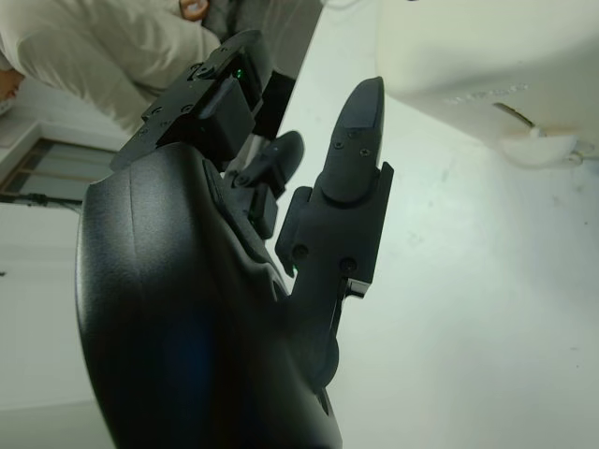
Quick check: how far is the point at (439, 187) from the point at (458, 252)? Answer in a sentence. Taking depth into account, the point at (439, 187) and the point at (458, 252) are 0.053 metres apart.
Let me know the depth of the point at (458, 252). Answer in a sentence. Looking through the camera, the point at (458, 252) is about 0.213 metres away.
Which of these two is further from the camera: the point at (582, 279), the point at (480, 158)? Answer in a sentence. Seen from the camera, of the point at (582, 279) and the point at (480, 158) the further one is the point at (480, 158).
Estimate how far from the lens the point at (463, 300) is. Answer in a sentence. Looking through the camera, the point at (463, 300) is about 0.208 metres away.
Is the point at (394, 424) more distant from the camera than 0.4 metres? Write 1 for yes and 0 for no. 0
How far away does the point at (423, 383) sit from the point where this was shot? Answer in a sentence. The depth at the point at (423, 383) is 0.227 metres.
What distance separates the point at (439, 187) from the camera? Answer in a sentence. The distance from the camera to the point at (439, 187) is 0.226 metres.
